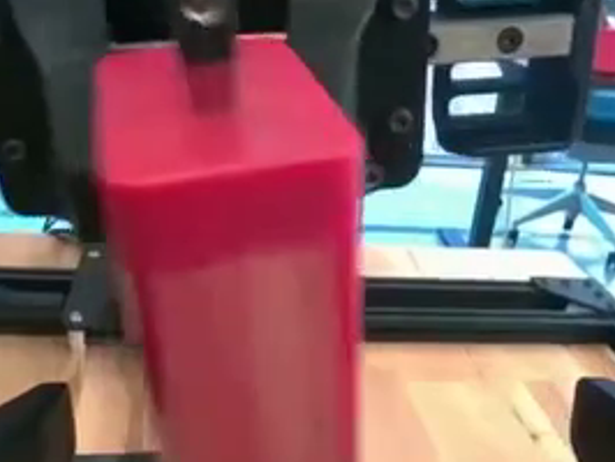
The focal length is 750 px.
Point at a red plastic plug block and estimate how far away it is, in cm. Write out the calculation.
Location: (225, 137)
Opposite edges: (131, 297), (358, 274)
Span in the image = √((358 - 131)² + (297 - 274)²) = 228 px
Actual span ≈ 2.5 cm
Depth = focal length × actual span / span in the image = 750 × 2.5 / 228 = 8.2 cm
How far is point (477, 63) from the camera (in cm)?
17.9
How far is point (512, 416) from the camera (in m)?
0.500
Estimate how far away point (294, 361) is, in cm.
8.6
